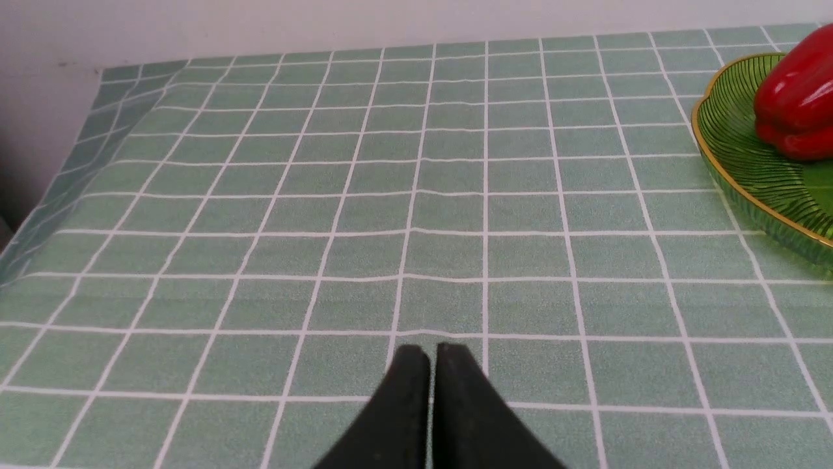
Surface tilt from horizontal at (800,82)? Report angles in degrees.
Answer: Roughly 46°
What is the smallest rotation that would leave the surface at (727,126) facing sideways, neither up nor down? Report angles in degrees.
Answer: Roughly 51°
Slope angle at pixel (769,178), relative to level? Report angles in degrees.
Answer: Roughly 6°
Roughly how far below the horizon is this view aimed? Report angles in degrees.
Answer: Roughly 41°
